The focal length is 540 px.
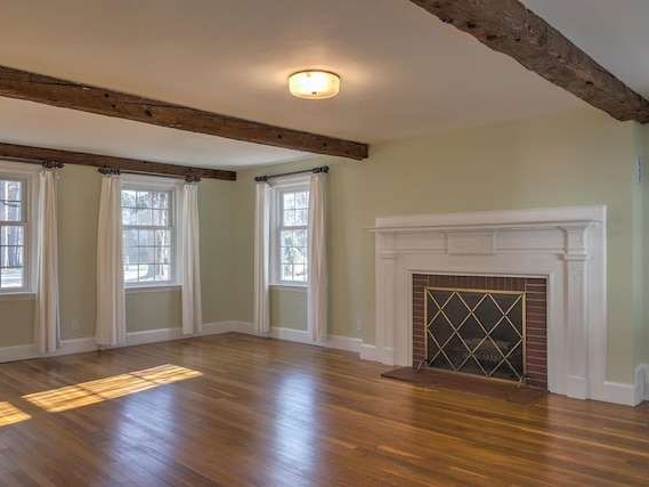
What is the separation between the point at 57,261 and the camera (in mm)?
6195

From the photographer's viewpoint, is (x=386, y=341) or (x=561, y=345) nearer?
(x=561, y=345)

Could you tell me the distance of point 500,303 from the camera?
485 centimetres

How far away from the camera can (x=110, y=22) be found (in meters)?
2.72

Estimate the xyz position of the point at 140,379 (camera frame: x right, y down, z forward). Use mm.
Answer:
(-1725, 1276, 5161)

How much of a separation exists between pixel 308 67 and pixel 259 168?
13.9 ft

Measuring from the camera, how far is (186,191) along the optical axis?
7364mm

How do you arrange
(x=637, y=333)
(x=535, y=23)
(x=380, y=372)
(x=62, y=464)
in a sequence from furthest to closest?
(x=380, y=372) → (x=637, y=333) → (x=62, y=464) → (x=535, y=23)

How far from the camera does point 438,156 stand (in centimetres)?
531

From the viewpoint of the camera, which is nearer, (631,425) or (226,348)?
(631,425)

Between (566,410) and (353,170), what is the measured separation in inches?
132

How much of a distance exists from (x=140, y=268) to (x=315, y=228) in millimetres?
2471

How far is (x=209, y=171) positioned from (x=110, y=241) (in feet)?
5.72

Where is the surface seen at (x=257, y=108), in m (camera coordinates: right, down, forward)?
(-0.54, -1.09, 4.41)

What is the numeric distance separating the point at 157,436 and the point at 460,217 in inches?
127

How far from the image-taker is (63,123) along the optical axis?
4.91 metres

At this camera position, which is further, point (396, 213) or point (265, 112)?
point (396, 213)

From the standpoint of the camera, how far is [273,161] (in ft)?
23.3

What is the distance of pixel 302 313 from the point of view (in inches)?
276

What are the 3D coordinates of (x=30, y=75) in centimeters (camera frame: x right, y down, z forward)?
(-185, -105, 347)

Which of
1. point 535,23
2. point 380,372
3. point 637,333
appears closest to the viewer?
point 535,23

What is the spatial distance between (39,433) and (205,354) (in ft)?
8.96

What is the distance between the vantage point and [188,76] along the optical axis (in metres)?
3.58
